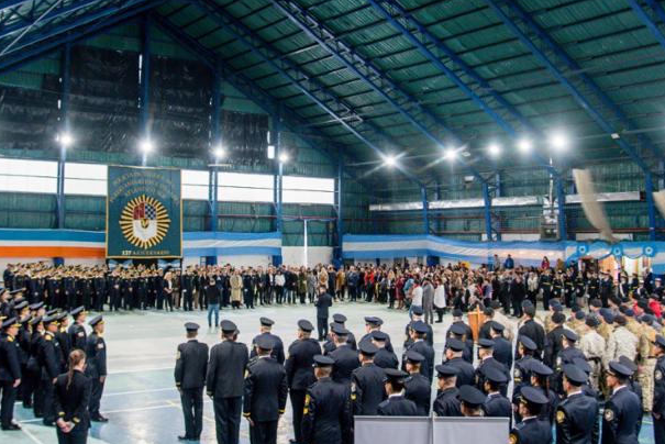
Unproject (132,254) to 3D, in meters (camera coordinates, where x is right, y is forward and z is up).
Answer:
(-9.86, 31.98, -1.55)

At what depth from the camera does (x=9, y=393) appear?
10506 millimetres

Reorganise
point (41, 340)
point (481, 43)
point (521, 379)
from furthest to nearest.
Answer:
point (481, 43) > point (41, 340) > point (521, 379)

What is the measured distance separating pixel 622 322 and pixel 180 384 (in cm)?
729

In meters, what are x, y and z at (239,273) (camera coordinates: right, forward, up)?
(-4.33, 30.17, -2.32)

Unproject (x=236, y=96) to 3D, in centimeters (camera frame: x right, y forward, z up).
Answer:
(-595, 3969, 785)

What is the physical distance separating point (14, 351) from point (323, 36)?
976 inches

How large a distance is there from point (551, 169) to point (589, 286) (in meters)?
8.39

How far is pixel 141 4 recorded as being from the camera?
3261 cm

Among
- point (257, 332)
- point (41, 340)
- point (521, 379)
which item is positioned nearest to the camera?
point (521, 379)

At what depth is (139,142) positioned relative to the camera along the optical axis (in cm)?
3554

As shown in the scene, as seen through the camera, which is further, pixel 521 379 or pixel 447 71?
pixel 447 71

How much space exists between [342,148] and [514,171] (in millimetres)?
11840

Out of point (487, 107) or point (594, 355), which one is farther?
point (487, 107)

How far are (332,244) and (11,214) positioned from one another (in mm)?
19829

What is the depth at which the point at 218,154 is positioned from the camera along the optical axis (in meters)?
38.6

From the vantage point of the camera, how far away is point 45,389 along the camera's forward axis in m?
11.0

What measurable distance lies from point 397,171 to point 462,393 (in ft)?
125

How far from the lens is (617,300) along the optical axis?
22.0 m

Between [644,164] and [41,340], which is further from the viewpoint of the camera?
[644,164]

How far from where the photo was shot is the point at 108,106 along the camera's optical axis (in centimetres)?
3483

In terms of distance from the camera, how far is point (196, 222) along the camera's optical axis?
127 ft

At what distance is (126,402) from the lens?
12366 mm
